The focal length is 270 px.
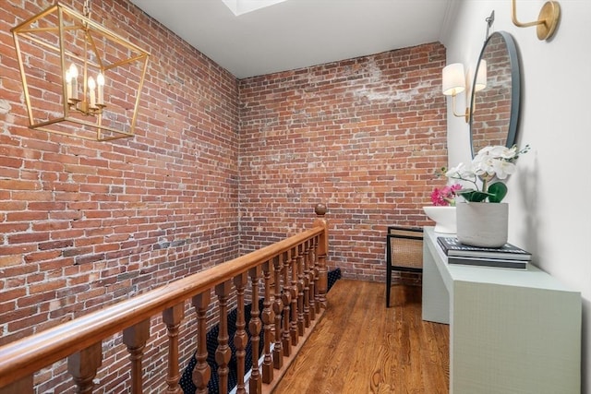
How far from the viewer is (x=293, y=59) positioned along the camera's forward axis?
3594 mm

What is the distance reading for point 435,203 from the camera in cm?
207

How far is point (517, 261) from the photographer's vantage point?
3.30ft

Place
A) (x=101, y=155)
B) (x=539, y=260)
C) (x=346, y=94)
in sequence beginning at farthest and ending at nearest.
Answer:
(x=346, y=94) → (x=101, y=155) → (x=539, y=260)

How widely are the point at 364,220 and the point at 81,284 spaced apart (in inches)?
113

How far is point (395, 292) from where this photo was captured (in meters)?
2.97

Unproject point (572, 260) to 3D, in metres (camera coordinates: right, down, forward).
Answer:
(0.87, 0.20, 0.86)

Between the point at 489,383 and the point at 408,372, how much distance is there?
911mm

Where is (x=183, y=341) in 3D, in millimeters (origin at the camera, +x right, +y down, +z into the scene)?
(-1231, 1591, 2996)

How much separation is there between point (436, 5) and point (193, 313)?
407cm

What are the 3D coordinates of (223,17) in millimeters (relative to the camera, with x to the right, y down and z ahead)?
(-737, -1844, 2811)

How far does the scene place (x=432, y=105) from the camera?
3.20 metres

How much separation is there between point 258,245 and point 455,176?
312 centimetres

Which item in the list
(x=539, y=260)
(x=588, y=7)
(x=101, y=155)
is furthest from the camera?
(x=101, y=155)

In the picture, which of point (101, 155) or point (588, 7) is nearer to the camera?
point (588, 7)

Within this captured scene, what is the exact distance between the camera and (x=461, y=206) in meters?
1.17

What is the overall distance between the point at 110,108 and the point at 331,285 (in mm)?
2891

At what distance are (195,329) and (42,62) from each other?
286 cm

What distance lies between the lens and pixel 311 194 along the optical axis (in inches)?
146

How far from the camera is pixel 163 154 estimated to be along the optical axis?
290 centimetres

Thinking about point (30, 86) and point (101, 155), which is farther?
point (101, 155)

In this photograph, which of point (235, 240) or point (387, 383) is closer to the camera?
point (387, 383)

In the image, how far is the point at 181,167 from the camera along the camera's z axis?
10.2 feet
